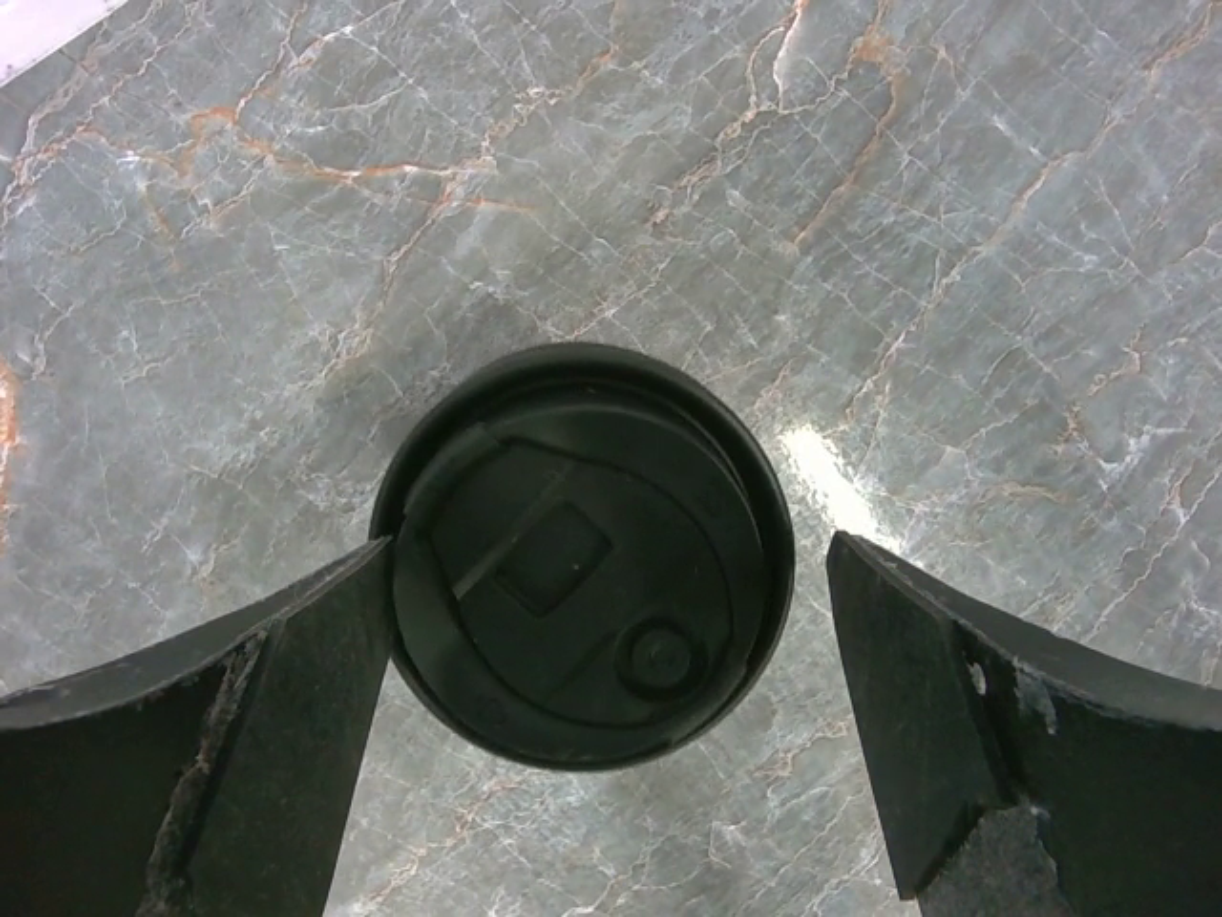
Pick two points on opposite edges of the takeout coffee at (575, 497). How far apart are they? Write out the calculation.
Physical size ≈ 8.5 cm
Edges: (549, 349), (623, 764)
Apparent size = √((623 - 549)² + (764 - 349)²) = 422 px
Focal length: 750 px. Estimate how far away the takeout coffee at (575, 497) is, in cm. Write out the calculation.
Distance from the camera = focal length · physical size / apparent size = 750 · 8.5 / 422 = 15.1 cm
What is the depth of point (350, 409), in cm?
23.9
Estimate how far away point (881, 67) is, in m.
0.241
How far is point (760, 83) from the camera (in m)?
0.239
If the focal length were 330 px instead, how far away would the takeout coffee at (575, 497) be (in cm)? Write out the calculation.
Distance from the camera = focal length · physical size / apparent size = 330 · 8.5 / 422 = 6.6 cm
